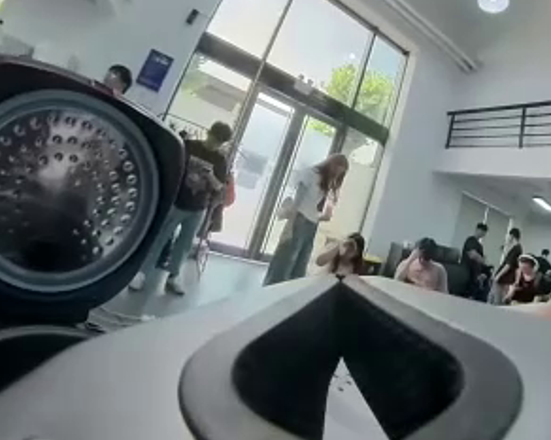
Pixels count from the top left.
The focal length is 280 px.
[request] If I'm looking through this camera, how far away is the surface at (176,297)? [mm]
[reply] 2497 mm.
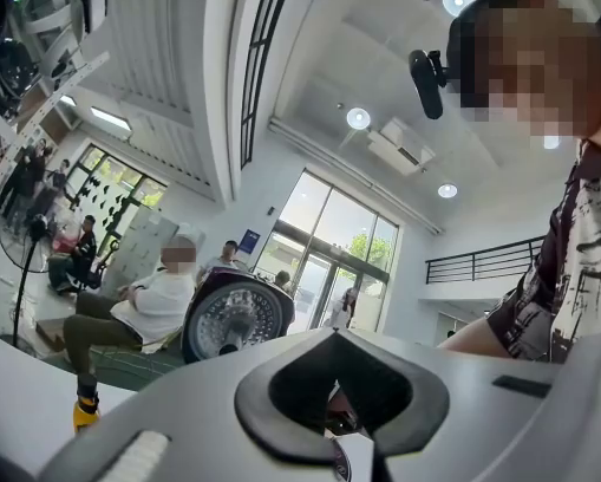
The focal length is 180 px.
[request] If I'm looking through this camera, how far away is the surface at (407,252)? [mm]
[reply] 4896 mm.
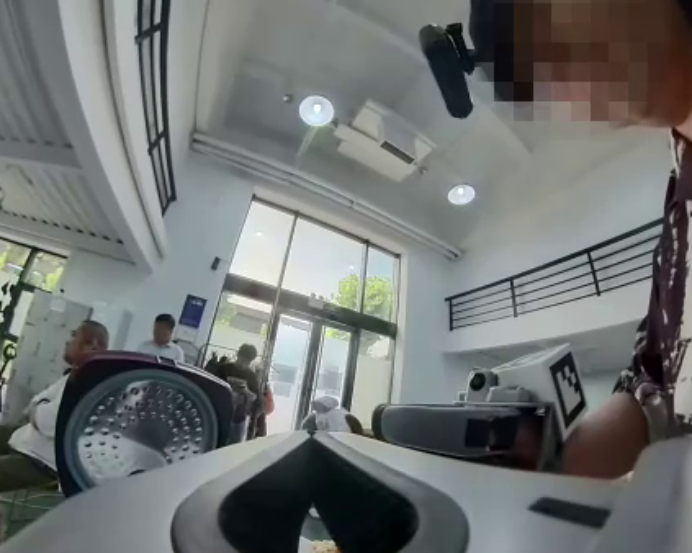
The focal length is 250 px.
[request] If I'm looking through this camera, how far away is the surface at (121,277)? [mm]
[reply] 2673 mm.
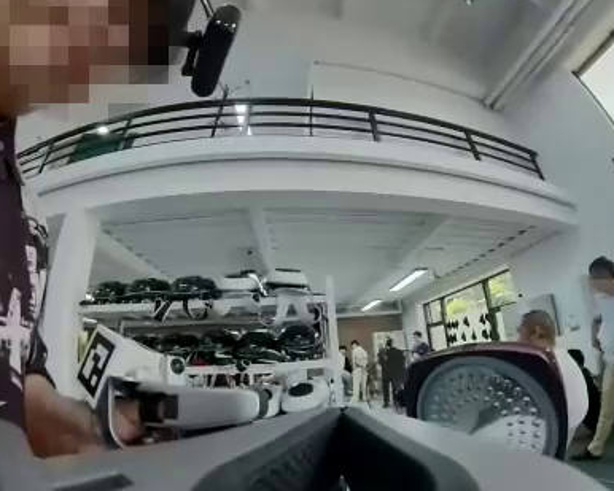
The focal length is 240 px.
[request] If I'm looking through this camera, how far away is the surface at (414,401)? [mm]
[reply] 334 mm.
